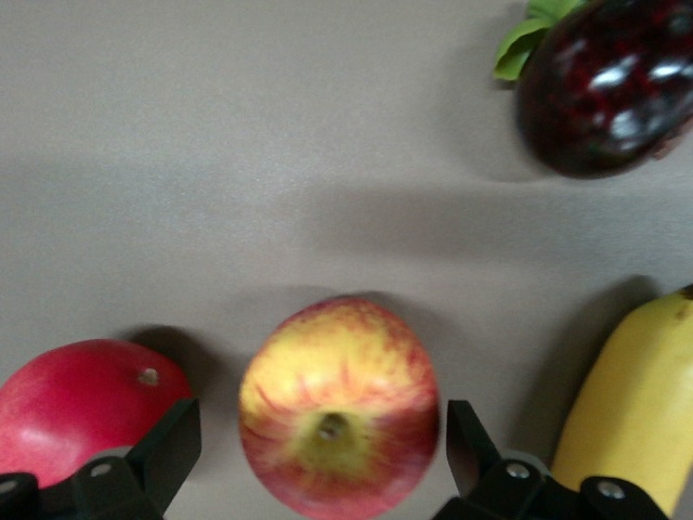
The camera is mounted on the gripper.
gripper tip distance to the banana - 114 millimetres.
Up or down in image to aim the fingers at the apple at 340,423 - Up.
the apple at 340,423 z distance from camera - 133 millimetres.
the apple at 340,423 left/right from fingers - Right: 7 millimetres.
